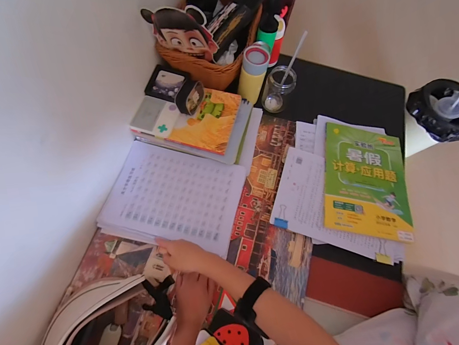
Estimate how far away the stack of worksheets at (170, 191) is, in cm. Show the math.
Endpoints: (113, 184), (235, 215)
Real size ~ 30.8 cm
Size in the image = sqrt((235 - 113)**2 + (215 - 184)**2) = 126 px
Focal length ~ 220 px
Depth = focal length * real size / size in the image = 220 * 30.8 / 126 = 53.8 cm
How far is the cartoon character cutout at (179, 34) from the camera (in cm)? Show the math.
Endpoints: (140, 14), (213, 37)
Real size ~ 16.5 cm
Size in the image = sqrt((213 - 140)**2 + (37 - 14)**2) = 77 px
Depth = focal length * real size / size in the image = 220 * 16.5 / 77 = 47.1 cm
